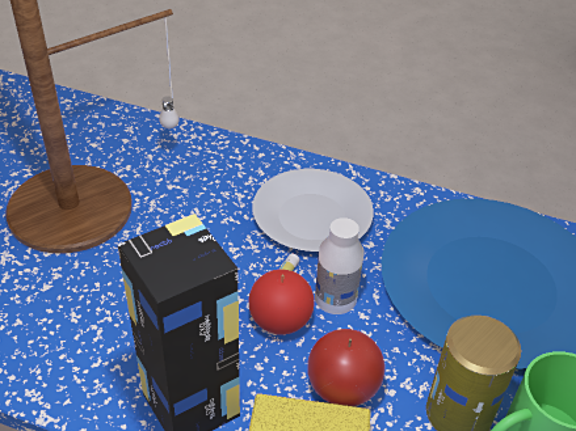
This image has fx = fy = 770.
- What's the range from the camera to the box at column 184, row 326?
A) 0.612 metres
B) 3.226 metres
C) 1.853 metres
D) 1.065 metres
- A)
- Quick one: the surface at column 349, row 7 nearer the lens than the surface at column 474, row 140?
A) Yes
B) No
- B)
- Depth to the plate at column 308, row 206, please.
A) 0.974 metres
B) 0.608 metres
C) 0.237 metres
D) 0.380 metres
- A)
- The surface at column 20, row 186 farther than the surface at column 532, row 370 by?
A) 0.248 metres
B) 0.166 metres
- A)
